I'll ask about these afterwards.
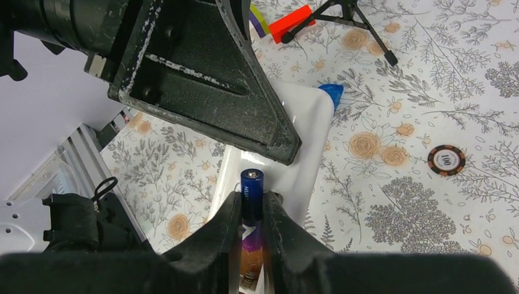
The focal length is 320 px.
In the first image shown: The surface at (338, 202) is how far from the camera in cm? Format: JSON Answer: {"value_cm": 41.1}
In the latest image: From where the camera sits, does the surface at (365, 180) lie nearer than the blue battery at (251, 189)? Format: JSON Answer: {"value": false}
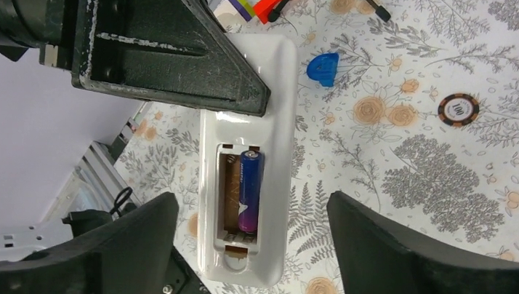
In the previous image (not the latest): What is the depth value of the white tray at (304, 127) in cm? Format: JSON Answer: {"value_cm": 15.1}
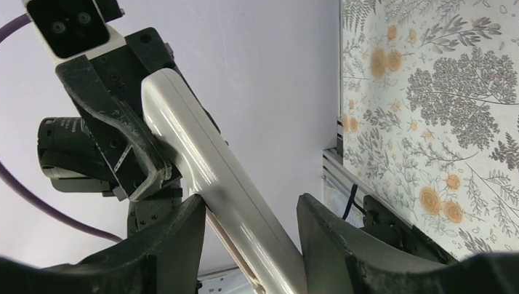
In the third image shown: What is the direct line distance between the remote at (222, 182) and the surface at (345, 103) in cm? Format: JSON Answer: {"value_cm": 54.3}
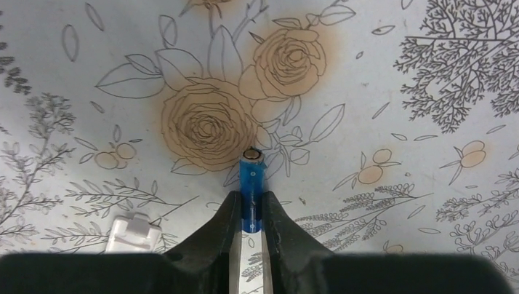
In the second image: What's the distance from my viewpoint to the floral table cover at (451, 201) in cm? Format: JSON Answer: {"value_cm": 33.7}
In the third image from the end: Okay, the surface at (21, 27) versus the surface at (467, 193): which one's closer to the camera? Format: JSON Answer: {"value": "surface at (21, 27)"}
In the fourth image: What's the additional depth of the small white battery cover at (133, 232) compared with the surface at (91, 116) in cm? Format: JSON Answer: {"value_cm": 3.0}
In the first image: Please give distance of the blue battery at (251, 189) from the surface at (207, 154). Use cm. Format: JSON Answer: {"value_cm": 39.1}
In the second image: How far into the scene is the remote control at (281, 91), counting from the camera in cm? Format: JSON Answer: {"value_cm": 15.1}
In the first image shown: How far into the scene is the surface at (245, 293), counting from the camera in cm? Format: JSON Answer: {"value_cm": 15.0}
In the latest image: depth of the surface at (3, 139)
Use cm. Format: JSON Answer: {"value_cm": 12.7}
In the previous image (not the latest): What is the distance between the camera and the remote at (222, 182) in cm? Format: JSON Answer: {"value_cm": 12.8}
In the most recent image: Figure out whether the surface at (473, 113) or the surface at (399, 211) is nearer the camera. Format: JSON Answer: {"value": "surface at (473, 113)"}
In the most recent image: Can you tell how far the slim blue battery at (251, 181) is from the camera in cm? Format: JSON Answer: {"value_cm": 14.0}
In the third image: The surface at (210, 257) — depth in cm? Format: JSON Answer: {"value_cm": 79.8}
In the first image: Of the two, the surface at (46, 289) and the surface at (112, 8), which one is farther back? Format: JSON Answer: {"value": "surface at (112, 8)"}
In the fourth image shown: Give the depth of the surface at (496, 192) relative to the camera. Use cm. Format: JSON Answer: {"value_cm": 15.9}
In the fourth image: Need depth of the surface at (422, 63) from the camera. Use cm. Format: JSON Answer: {"value_cm": 12.1}
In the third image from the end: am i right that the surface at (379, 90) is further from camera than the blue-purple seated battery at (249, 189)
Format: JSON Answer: {"value": true}
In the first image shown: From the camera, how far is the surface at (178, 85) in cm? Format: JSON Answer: {"value_cm": 15.0}
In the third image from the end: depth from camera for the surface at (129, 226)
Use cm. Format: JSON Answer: {"value_cm": 9.8}
